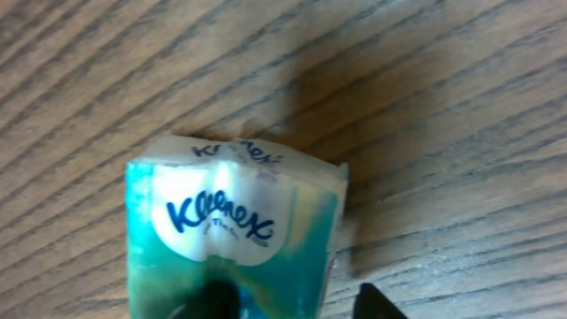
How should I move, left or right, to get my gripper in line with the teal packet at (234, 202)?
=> Left.
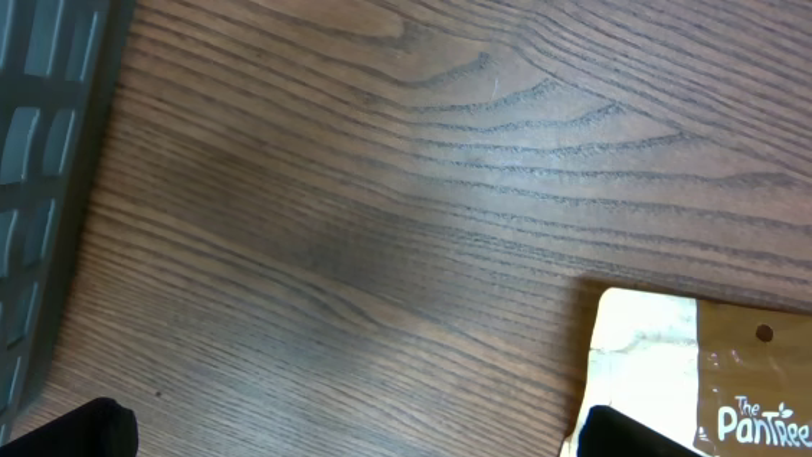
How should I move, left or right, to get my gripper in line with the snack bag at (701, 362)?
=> Right.
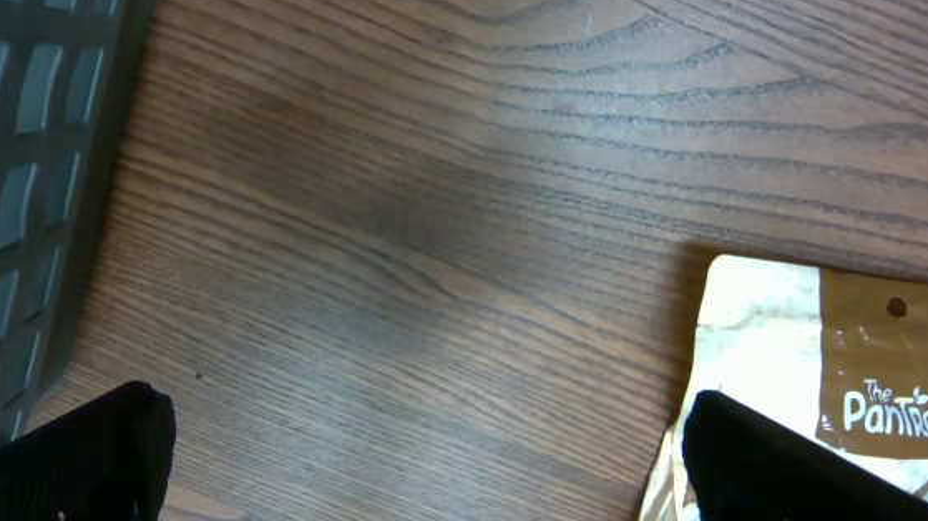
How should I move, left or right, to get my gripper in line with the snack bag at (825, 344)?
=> Right.
